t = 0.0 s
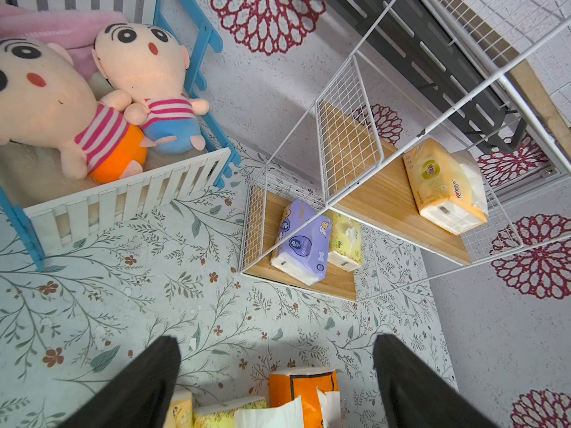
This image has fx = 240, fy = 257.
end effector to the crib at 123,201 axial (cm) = 23.5
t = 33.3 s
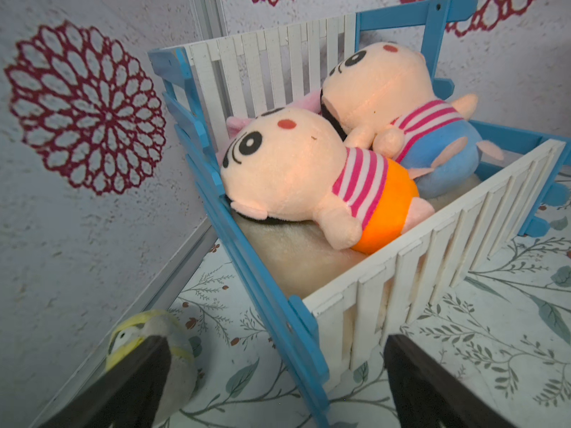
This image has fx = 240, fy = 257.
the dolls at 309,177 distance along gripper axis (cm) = 10.9
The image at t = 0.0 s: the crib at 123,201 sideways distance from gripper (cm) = left 21.6
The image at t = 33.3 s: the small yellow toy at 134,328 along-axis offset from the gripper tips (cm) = 6.2
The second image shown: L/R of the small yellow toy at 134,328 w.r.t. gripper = left
